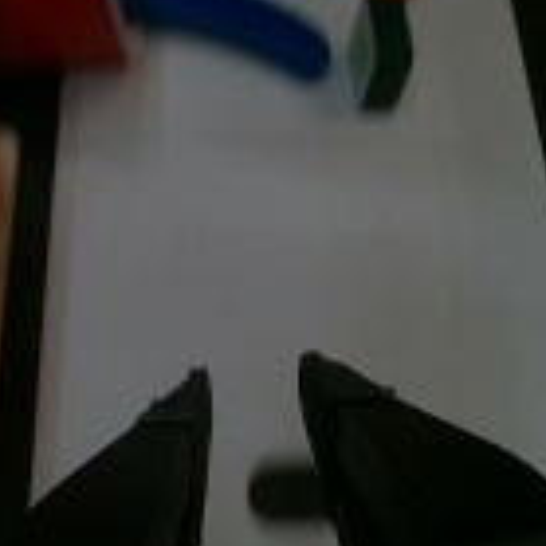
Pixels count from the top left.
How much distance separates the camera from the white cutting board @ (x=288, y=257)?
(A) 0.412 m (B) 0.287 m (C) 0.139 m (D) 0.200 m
(B) 0.287 m
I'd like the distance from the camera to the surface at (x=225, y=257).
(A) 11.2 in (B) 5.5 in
(A) 11.2 in
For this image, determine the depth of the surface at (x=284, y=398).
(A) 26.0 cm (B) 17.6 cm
(A) 26.0 cm
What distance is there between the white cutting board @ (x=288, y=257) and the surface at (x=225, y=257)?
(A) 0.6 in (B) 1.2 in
(B) 1.2 in
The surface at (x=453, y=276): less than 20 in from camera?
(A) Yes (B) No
(A) Yes
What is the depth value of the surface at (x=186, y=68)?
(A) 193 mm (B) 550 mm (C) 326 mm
(C) 326 mm
